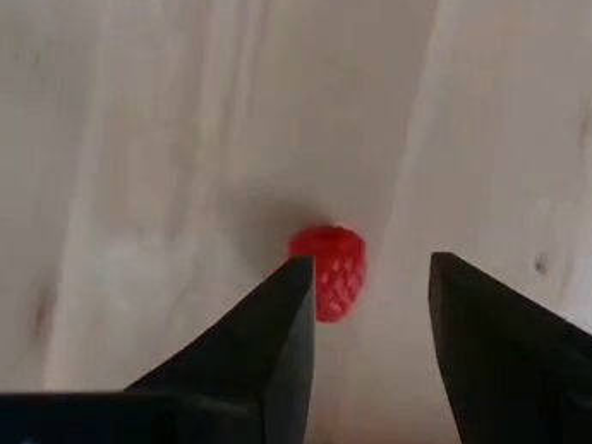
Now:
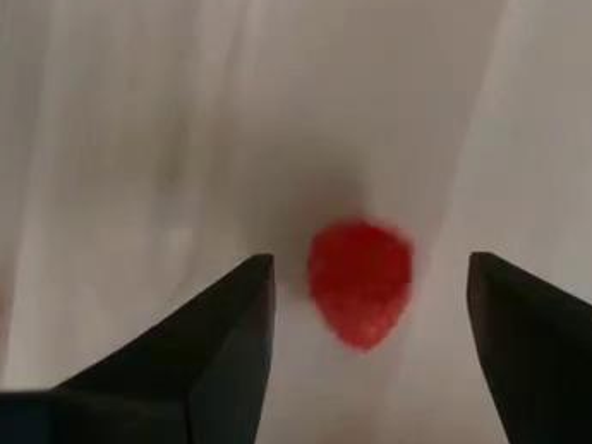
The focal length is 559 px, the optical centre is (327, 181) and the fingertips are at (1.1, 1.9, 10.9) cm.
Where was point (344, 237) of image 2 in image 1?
[313, 236]
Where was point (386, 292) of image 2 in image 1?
[347, 277]
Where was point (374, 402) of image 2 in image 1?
[342, 365]
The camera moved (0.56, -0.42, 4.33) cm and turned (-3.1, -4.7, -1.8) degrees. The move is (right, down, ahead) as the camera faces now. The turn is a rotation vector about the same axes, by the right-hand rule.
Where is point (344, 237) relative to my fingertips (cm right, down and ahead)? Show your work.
In image 1: (313, 236)
Lens distortion: small
With the camera's turn undone = (313, 236) rotated by (3.1, 4.7, 1.8) degrees = (358, 206)
Parallax in y = 206 - 237 = -31 px
Pixels from centre = 206 - 181 = 25 px
Depth = (focal length * move down - pixels from centre * move ahead) / parallax = (559 * (-0.42) - 25 * 4.33) / (-31) = (-234.78 - 108.25) / (-31) = -343.03 / (-31) = 11.1 cm
Right of the camera = (x - centre x) * depth / focal length = (344 - 327) * 11.1 / 559 = 0.3 cm
Down from the camera = (y - centre y) * depth / focal length = (237 - 181) * 11.1 / 559 = 1.1 cm
From the fingertips = (right, down, depth) - fingertips = (0.3, 1.1, 11.1) - (1.1, 1.9, 10.9) = (-0.8, -0.8, 0.2) cm
If I closed now, would that point be between the fingertips? yes
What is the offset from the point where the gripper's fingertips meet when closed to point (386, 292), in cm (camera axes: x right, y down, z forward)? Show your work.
In image 1: (347, 277)
Lens distortion: small
With the camera's turn undone = (347, 277) rotated by (3.1, 4.7, 1.8) degrees = (390, 248)
Parallax in y = 248 - 292 = -44 px
Pixels from centre = 248 - 181 = 67 px
Depth = (focal length * move down - pixels from centre * move ahead) / parallax = (559 * (-0.42) - 67 * 4.33) / (-44) = (-234.78 - 290.11) / (-44) = -524.89 / (-44) = 11.9 cm
Right of the camera = (x - centre x) * depth / focal length = (386 - 327) * 11.9 / 559 = 1.3 cm
Down from the camera = (y - centre y) * depth / focal length = (292 - 181) * 11.9 / 559 = 2.4 cm
From the fingertips = (right, down, depth) - fingertips = (1.3, 2.4, 11.9) - (1.1, 1.9, 10.9) = (0.2, 0.5, 1.0) cm
If I closed now, would that point be between the fingertips? maybe
